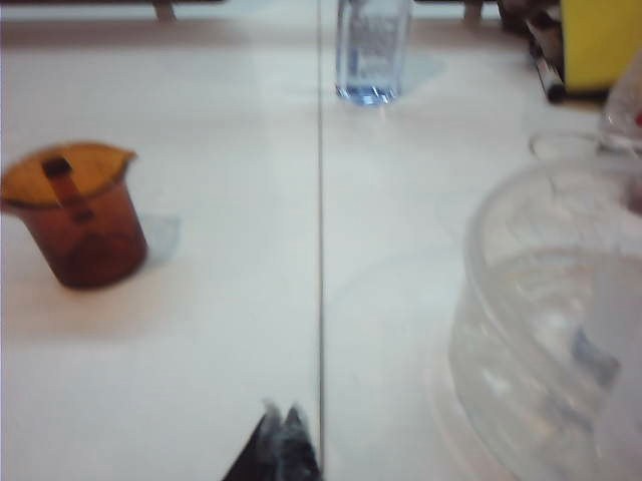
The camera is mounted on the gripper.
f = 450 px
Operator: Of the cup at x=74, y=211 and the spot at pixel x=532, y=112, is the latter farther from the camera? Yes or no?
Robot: yes
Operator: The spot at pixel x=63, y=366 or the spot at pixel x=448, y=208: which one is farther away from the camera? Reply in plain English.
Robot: When the spot at pixel x=63, y=366 and the spot at pixel x=448, y=208 are compared by camera distance, the farther is the spot at pixel x=448, y=208.
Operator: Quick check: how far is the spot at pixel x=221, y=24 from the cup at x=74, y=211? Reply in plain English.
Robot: A straight line from the spot at pixel x=221, y=24 to the cup at x=74, y=211 would be 17.4 inches long.
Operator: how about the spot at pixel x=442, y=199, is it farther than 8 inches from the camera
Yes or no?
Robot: yes
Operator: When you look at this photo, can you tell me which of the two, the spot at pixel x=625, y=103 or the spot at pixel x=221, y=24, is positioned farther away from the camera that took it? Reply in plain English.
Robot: For the spot at pixel x=625, y=103 versus the spot at pixel x=221, y=24, the deeper object is the spot at pixel x=221, y=24.
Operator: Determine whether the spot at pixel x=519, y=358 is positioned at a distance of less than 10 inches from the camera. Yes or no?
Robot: yes
